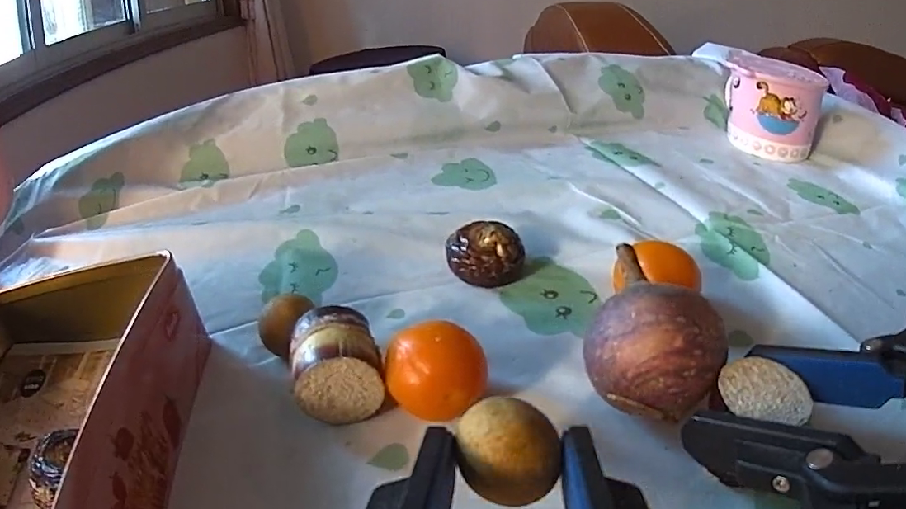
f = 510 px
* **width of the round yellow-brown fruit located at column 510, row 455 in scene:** 23 millimeters
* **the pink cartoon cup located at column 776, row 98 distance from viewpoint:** 367 millimeters
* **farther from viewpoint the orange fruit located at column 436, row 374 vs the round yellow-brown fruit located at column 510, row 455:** the orange fruit
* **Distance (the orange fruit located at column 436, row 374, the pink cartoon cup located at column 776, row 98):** 392 millimeters
